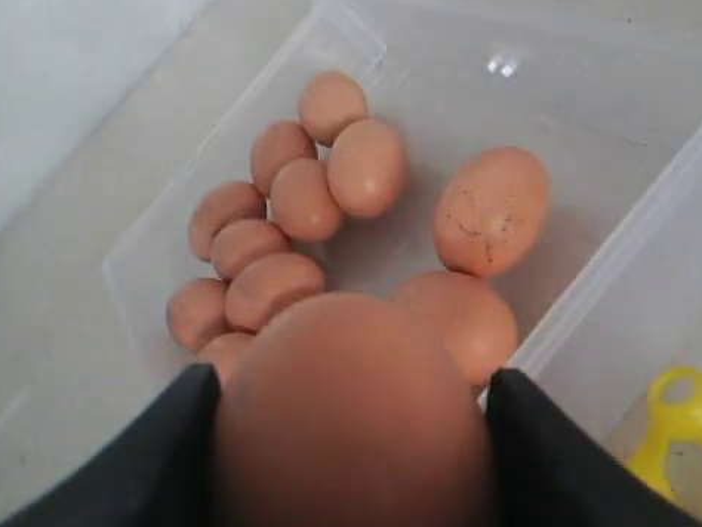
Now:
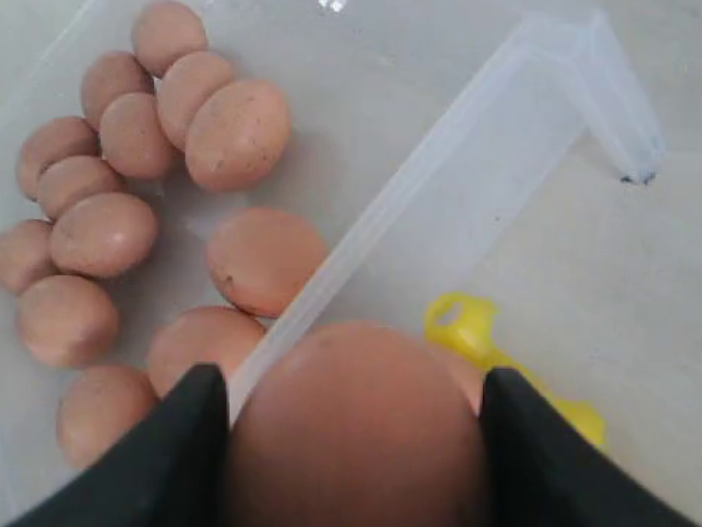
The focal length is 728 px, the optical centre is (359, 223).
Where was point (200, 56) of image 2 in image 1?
[366, 124]
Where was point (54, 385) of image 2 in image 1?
hidden
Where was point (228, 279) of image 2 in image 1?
hidden
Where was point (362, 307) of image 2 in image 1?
[566, 377]
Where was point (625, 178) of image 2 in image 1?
out of view
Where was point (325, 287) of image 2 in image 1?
[532, 355]
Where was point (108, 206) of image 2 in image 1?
[280, 267]
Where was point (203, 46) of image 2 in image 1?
[365, 114]
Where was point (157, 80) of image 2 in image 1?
[322, 147]
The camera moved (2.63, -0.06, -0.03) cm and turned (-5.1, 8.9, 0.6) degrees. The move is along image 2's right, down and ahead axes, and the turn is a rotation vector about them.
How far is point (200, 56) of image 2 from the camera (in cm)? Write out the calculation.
Same point in image 1: (366, 124)
Lens distortion: small
Without the rotation = (366, 124) rotated by (5.1, -8.9, -0.6) degrees = (250, 56)
Parallax in x = 250 - 200 = 50 px
Pixels from centre = 250 - 359 = -109 px
Depth = (focal length * move right - pixels from centre * move ahead) / parallax = (728 * 2.63 - (-109) * (-0.03)) / 50 = (1914.64 - 3.27) / 50 = 1911.37 / 50 = 38.2 cm
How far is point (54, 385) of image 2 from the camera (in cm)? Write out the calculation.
Same point in image 1: hidden, so can't triangulate
Depth by eye ≈ 35.4 cm
